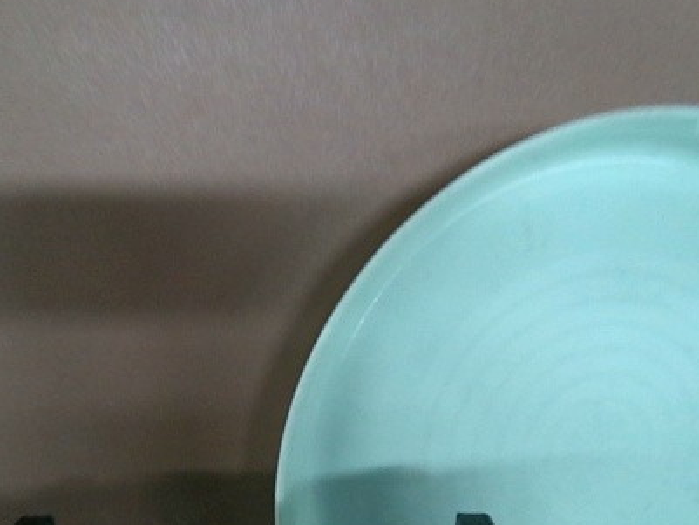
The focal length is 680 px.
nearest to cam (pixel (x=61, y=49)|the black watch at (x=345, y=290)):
Black watch not found
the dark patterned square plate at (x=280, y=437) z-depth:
Not visible
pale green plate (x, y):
(x=590, y=409)
